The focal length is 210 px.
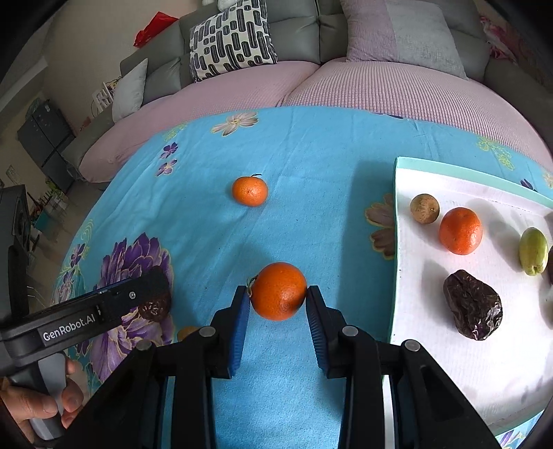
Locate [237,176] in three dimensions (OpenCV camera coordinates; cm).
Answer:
(-4.5, -7.3, 24.2)

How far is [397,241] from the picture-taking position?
0.398 ft

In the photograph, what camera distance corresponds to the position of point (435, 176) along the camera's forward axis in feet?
0.512

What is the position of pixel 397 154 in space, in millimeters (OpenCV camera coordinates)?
(140, -96, 201)

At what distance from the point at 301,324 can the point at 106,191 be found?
1.490ft

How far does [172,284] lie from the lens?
0.183 metres

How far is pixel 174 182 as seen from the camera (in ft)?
0.899

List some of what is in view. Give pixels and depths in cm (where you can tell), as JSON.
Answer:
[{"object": "green fruit", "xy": [533, 251]}, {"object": "tray date", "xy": [473, 309]}, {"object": "tray orange", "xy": [460, 231]}, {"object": "round brown fruit", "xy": [424, 208], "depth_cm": 13.6}, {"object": "grey sofa", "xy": [304, 41]}]

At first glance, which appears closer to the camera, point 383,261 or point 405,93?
point 383,261

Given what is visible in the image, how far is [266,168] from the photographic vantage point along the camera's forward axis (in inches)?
9.33

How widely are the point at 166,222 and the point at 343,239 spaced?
0.655 feet

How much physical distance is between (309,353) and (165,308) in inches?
4.90

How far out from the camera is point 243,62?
58.3cm

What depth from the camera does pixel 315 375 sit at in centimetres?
11.6

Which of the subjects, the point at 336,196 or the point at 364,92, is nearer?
the point at 336,196

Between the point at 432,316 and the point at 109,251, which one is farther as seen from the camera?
the point at 109,251

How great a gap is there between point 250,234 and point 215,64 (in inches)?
32.02

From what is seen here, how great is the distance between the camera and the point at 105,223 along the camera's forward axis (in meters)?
0.273
